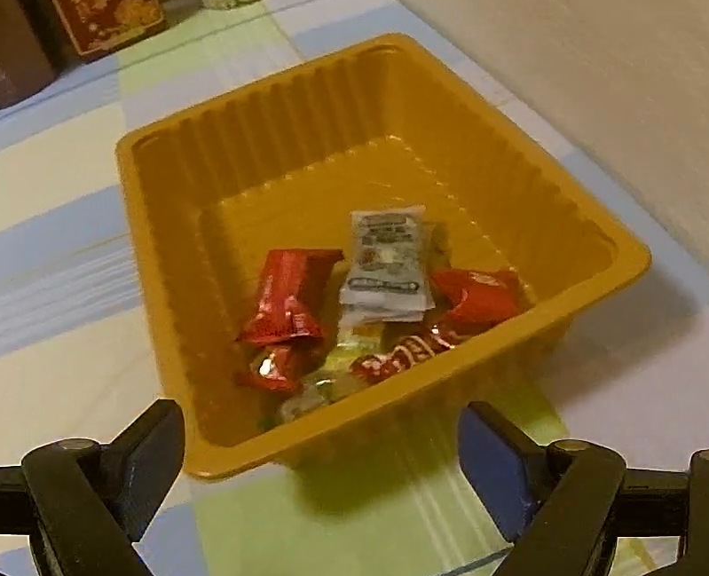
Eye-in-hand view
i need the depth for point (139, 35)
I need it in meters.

0.673 m

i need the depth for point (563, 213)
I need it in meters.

0.309 m

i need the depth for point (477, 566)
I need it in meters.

0.258 m

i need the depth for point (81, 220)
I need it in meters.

0.479 m

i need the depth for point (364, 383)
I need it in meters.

0.314 m

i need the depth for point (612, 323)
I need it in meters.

0.325 m

